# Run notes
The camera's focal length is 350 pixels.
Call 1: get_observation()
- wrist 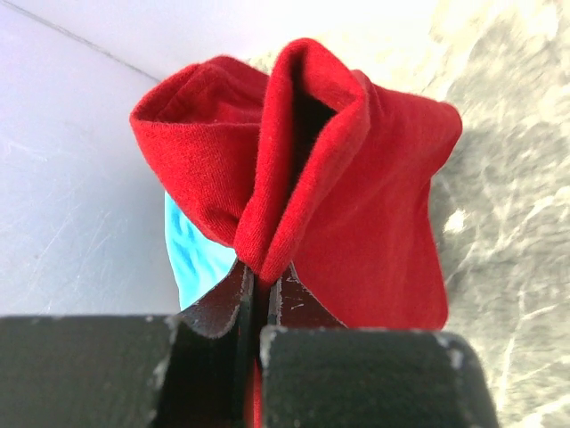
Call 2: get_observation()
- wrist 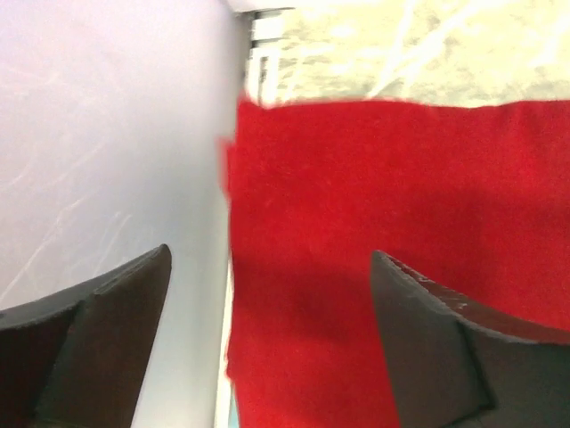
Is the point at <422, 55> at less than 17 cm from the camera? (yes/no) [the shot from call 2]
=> No
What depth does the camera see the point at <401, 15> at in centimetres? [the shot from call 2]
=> 29.0 cm
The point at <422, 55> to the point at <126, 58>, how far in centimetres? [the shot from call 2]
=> 22.5 cm
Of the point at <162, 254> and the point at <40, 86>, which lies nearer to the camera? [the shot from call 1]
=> The point at <40, 86>
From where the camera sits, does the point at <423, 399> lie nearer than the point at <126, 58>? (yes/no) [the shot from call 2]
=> Yes
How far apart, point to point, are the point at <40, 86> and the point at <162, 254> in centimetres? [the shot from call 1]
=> 25.9 cm
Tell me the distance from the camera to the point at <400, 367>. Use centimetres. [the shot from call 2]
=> 11.1 cm
